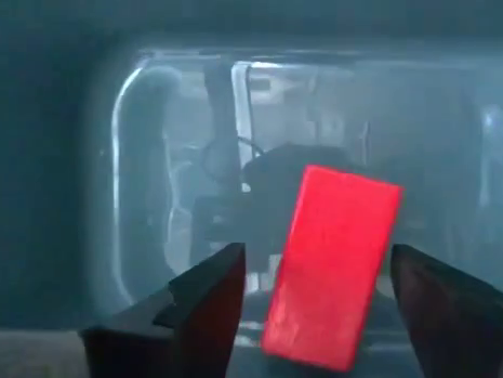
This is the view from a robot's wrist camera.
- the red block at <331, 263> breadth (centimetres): 3.1
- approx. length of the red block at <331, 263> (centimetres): 6.3
